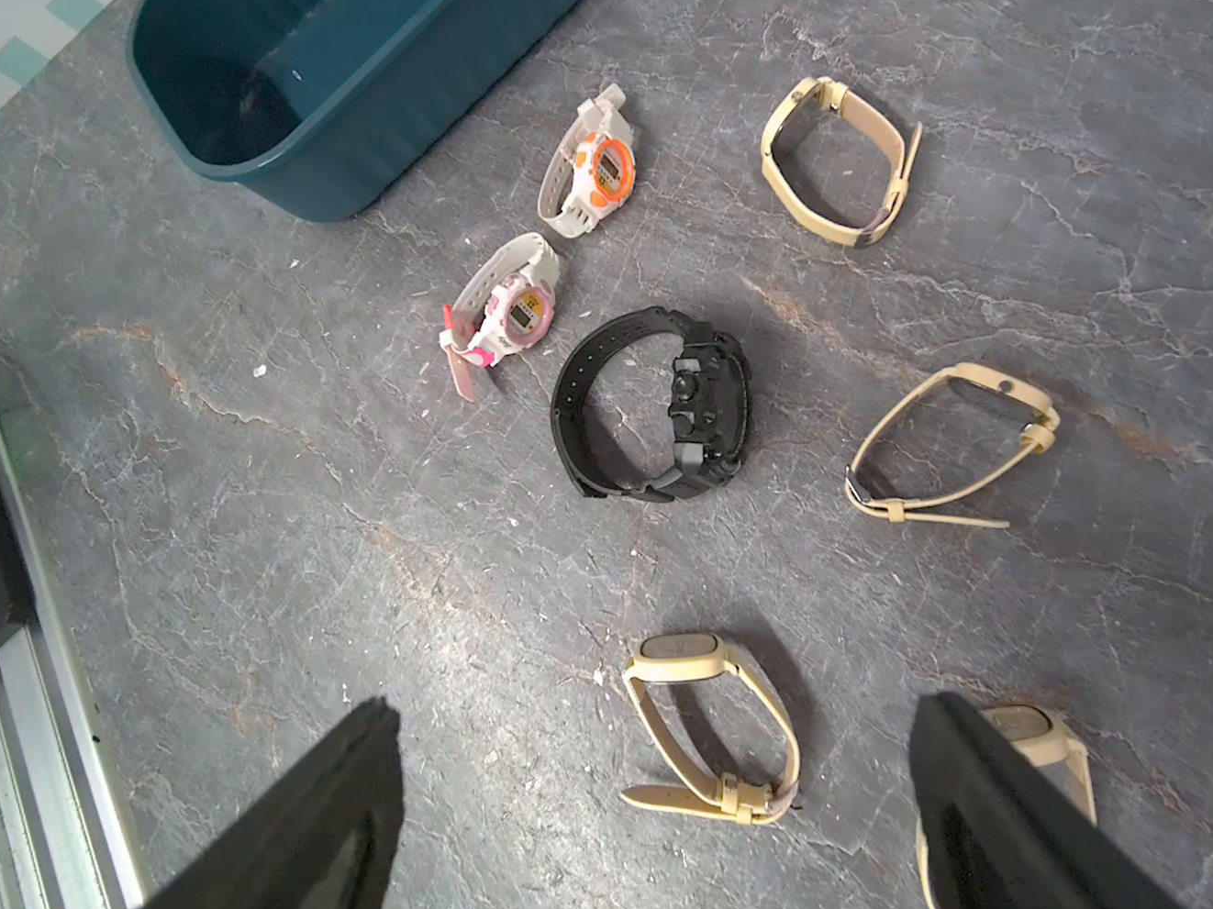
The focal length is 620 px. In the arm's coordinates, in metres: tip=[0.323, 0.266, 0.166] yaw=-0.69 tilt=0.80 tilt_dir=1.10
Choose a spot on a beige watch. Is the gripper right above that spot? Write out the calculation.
Beige watch: at (713, 741)
Going straight down, the gripper lands at: (736, 670)
Error right in the image ≈ -0.011 m
Error up in the image ≈ -0.026 m
Image right, in the arm's axes = (cos(yaw), sin(yaw)) = (cos(-0.69), sin(-0.69)) = (0.771, -0.637)
Image up, in the arm's axes = (-sin(yaw), cos(yaw)) = (0.637, 0.771)
Move = error right * image right + error up * image up = -0.011 * (0.771, -0.637) + (-0.026) * (0.637, 0.771) = (-0.025, -0.013) m
Goal = tip + move = (0.323, 0.266) + (-0.025, -0.013) = (0.298, 0.253) m
Length of the move = sqrt((-0.025)^2 + (-0.013)^2) = 0.028 m
Lined up (within 0.02 m)? 0.028 >= 0.02, so no
